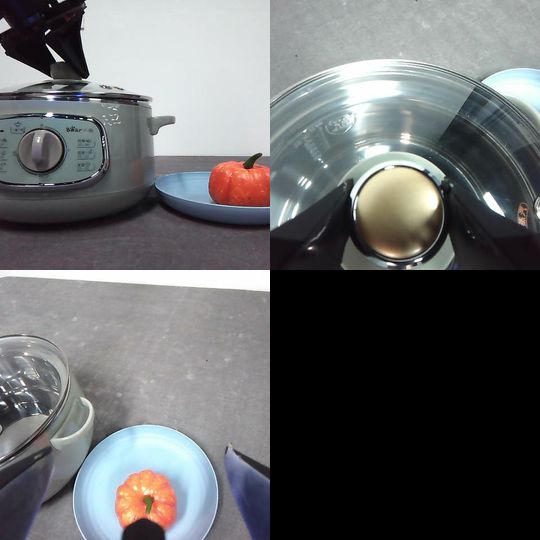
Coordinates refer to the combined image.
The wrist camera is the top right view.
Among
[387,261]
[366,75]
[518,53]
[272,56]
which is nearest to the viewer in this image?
[387,261]

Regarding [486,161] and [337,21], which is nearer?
[486,161]

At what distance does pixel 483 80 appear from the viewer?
371 mm

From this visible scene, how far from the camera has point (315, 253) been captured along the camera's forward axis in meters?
0.088

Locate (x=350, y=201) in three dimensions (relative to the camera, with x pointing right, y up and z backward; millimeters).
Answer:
(-23, -28, -108)

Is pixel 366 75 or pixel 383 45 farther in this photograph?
pixel 383 45

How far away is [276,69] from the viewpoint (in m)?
0.361

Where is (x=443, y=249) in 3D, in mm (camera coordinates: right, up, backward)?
(17, -52, -116)

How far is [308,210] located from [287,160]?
0.323 feet

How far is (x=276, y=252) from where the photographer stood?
65 mm

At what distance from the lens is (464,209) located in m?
0.100

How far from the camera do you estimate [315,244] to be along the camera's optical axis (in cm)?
8.7

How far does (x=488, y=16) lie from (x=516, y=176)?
339mm

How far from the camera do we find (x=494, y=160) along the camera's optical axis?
182 mm

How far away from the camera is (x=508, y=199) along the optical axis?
0.174 metres

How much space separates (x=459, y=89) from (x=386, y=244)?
0.403ft

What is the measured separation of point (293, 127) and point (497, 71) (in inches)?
11.99
